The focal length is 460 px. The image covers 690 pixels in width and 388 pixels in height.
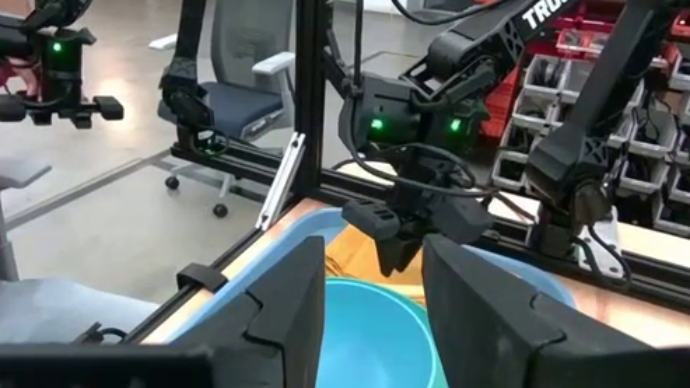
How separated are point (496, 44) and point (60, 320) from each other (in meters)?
0.683

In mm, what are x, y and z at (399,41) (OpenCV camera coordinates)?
(617, -1732, 5070)

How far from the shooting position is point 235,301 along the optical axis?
0.229 ft

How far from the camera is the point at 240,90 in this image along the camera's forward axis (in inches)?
88.67

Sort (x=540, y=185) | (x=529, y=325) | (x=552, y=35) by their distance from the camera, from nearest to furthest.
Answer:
(x=529, y=325), (x=540, y=185), (x=552, y=35)

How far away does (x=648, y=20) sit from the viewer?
46.8 centimetres

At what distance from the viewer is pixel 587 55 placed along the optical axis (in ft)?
6.397

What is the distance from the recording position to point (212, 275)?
53.8 centimetres

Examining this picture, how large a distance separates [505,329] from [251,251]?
551mm

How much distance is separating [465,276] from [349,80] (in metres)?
0.400

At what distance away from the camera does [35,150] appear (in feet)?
8.348

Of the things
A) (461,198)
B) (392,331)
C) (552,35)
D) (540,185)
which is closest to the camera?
(392,331)

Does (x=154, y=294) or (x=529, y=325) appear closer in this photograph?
(x=529, y=325)

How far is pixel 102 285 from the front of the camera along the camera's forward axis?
5.394ft

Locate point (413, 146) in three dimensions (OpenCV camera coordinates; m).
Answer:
(0.067, -0.047, 0.448)

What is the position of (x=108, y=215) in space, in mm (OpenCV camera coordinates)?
(-1090, 97, 2035)

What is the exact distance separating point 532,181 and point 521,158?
172.0 centimetres

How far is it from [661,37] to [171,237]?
183.5 centimetres

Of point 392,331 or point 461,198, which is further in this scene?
point 461,198

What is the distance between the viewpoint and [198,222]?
2.038 m

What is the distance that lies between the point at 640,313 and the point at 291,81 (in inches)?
70.65

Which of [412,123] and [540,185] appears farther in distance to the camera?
[540,185]

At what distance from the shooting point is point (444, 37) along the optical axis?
450mm
